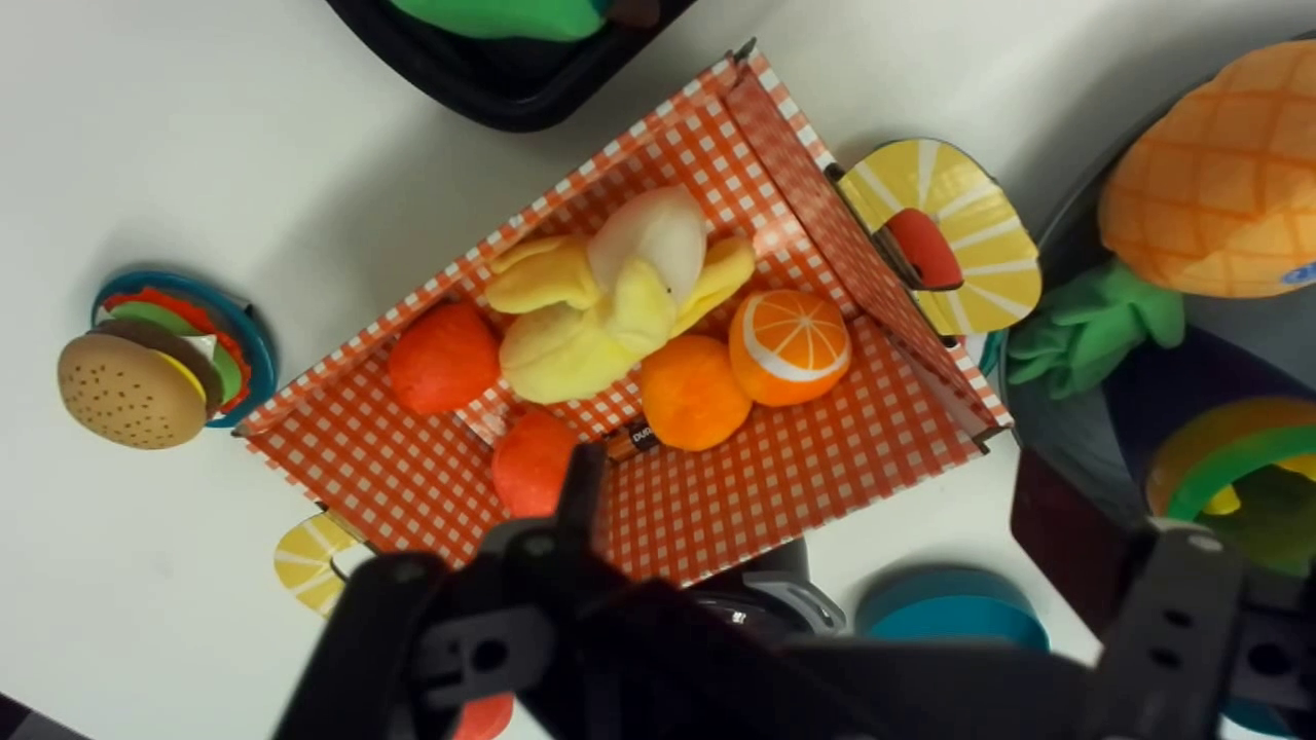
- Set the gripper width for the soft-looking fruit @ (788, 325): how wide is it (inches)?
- 2.1 in.
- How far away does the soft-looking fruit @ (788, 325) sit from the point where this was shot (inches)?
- 13.2 in.
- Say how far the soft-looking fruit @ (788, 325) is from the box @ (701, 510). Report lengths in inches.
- 3.9 in.
